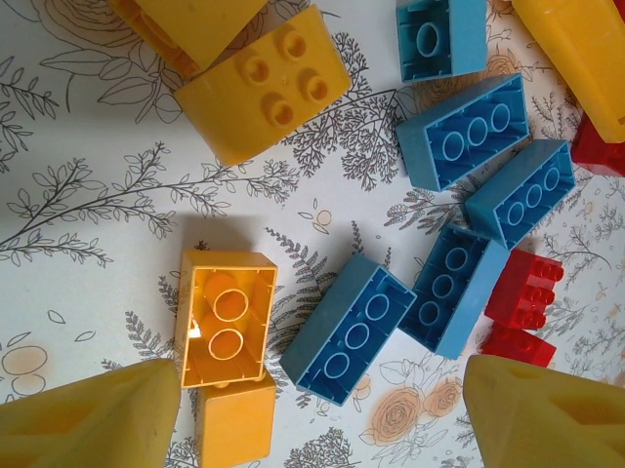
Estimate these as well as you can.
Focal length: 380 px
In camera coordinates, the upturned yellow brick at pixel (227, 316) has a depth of fourteen centimetres.
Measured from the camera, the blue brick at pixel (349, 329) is seventeen centimetres away.
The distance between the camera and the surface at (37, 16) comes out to eleven centimetres.
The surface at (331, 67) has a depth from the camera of fourteen centimetres.
